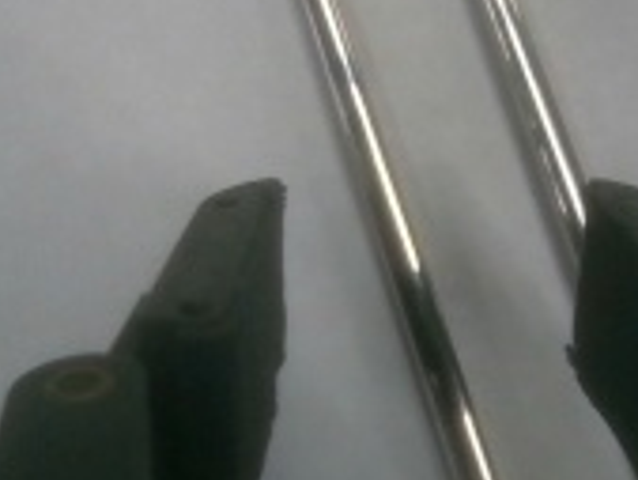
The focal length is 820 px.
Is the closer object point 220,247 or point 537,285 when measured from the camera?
point 220,247

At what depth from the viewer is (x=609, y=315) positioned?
0.289 ft

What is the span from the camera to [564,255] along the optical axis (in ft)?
0.434

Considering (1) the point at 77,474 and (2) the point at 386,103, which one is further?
(2) the point at 386,103

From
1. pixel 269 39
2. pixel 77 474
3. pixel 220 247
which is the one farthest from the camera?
pixel 269 39

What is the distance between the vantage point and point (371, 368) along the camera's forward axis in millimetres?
132

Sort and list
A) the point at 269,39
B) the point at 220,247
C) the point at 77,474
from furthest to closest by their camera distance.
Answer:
the point at 269,39 > the point at 220,247 > the point at 77,474

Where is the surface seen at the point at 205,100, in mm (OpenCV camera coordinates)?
(-18, -22, 131)

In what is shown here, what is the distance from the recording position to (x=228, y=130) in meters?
0.131

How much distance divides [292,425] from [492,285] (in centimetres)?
3.9

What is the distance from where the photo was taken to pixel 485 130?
0.132 meters

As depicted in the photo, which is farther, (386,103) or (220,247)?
(386,103)

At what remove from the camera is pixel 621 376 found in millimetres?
87

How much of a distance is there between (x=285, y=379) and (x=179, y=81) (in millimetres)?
50

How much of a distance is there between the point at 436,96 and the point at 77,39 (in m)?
0.058

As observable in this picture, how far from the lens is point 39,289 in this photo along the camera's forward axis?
0.132 metres

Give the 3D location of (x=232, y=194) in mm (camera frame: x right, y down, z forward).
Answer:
(-10, -5, 97)

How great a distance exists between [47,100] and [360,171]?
0.051 metres

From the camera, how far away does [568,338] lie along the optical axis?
13.3 centimetres

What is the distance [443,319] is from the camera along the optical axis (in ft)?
0.433

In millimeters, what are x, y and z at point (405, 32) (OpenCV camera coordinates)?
(14, -34, 131)

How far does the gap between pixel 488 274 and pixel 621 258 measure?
0.157 feet
